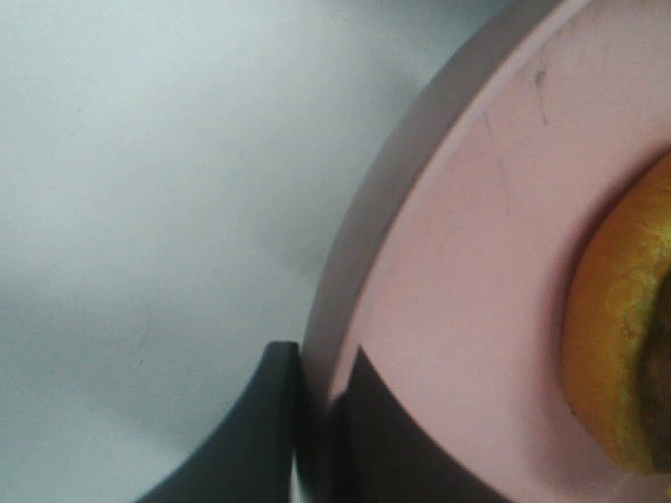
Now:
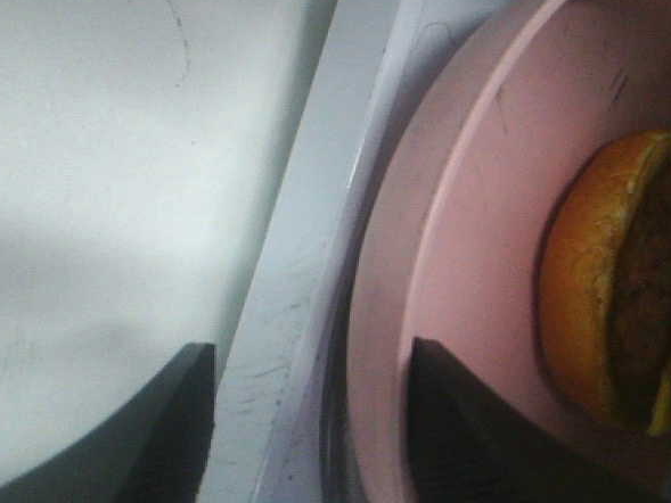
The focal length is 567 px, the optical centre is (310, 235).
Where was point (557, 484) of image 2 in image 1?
on the gripper
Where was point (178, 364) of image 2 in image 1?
on the gripper
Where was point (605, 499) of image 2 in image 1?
on the gripper
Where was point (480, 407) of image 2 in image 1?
on the gripper
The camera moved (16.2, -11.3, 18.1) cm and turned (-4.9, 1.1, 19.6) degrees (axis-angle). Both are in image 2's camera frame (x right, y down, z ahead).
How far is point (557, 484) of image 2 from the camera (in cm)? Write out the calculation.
In image 1: it moves with the camera, so can't triangulate
Depth ≈ 6.8 cm
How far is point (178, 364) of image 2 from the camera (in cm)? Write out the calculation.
In image 1: it moves with the camera, so can't triangulate
Depth ≈ 10.3 cm
